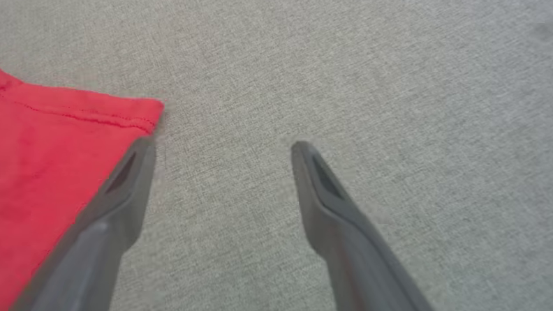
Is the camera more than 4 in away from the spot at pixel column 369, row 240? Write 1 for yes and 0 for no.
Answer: 0
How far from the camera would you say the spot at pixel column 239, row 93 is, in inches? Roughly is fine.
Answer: 7 in
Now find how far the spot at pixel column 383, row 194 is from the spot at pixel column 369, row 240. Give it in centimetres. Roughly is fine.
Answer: 8 cm
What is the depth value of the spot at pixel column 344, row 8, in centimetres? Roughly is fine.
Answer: 20 cm
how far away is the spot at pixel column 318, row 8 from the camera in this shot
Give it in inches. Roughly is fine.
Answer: 8 in
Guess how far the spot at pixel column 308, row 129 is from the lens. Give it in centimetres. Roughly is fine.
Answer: 17 cm
